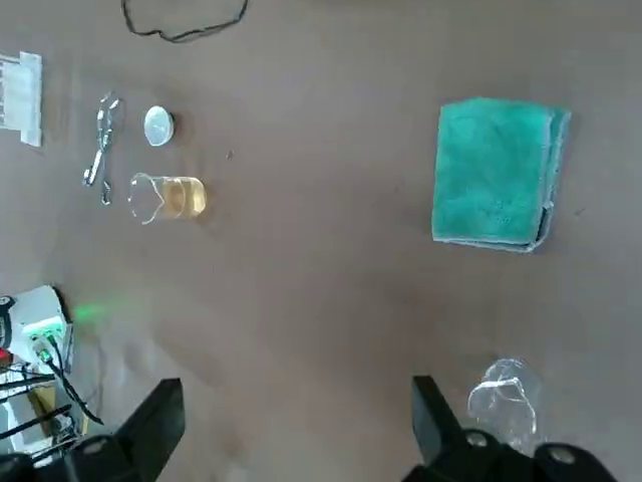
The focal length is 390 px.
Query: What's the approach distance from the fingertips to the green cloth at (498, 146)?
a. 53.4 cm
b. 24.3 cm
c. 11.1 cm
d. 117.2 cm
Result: b. 24.3 cm
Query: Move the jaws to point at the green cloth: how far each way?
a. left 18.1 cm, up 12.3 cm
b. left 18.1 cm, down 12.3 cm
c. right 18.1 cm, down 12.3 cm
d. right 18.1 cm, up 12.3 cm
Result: d. right 18.1 cm, up 12.3 cm
